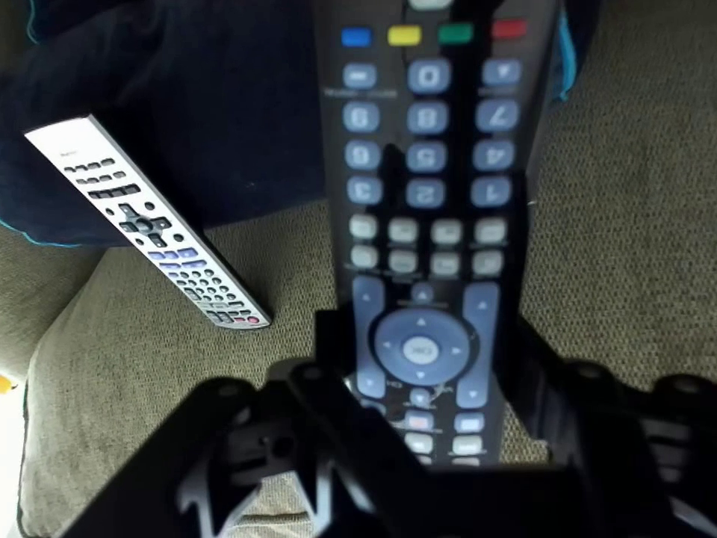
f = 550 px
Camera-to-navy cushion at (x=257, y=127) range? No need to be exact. 0.28 m
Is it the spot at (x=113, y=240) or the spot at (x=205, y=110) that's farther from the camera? The spot at (x=113, y=240)
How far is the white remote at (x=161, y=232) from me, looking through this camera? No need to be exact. 0.31 m
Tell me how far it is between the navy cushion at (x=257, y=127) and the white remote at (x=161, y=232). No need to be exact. 0.09 m
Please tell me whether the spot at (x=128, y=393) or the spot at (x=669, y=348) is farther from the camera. The spot at (x=128, y=393)
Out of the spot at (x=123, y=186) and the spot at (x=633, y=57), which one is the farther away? The spot at (x=633, y=57)
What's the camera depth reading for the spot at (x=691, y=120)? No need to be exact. 0.33 m
